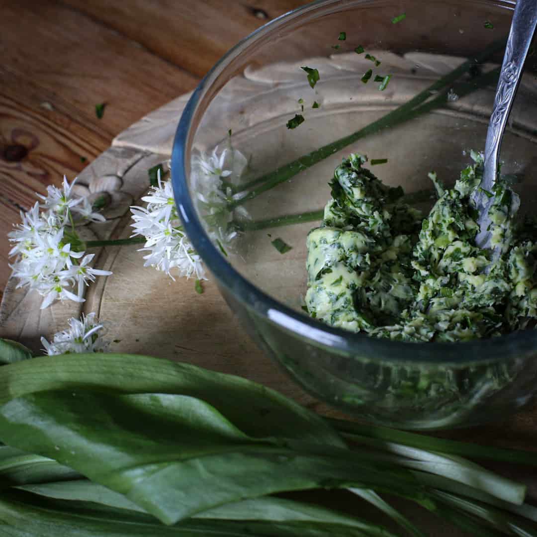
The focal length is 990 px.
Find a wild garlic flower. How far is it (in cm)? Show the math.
Pixel: (53, 246)
Edges: (49, 304), (64, 176)
Span in the image = sqrt((64 - 49)^2 + (304 - 176)^2) = 129 px
Real span: about 4.7 cm
Depth = focal length * real span / span in the image = 990 * 4.7 / 129 = 36.1 cm
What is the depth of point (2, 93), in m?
0.46
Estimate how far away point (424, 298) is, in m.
0.33
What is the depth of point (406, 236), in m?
0.34
